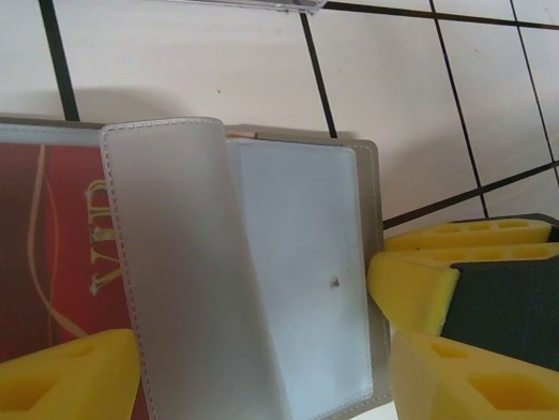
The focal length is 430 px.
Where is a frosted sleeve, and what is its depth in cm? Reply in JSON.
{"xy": [185, 279], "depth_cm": 10.4}
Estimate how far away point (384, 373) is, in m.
0.163
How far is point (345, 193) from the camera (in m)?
0.160
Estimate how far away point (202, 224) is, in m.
0.106
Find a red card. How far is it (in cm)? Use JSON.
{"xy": [14, 257], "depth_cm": 9.8}
